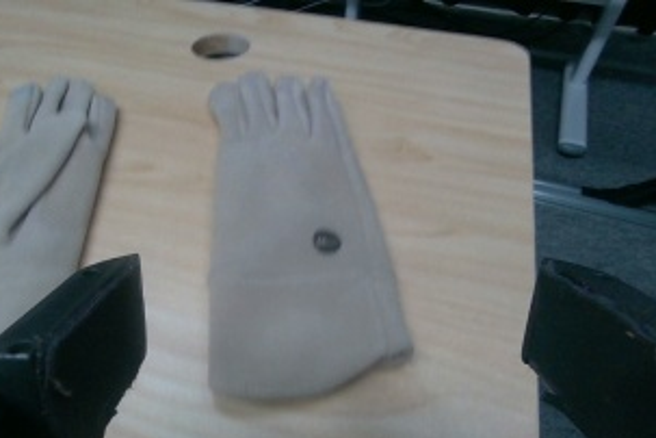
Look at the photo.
Query: Is the breadth of the beige glove @ [308, 324] smaller than 60 mm? Yes or no?
Result: no
Query: i need the depth for the small black round label
Result: Estimated at 233 mm.
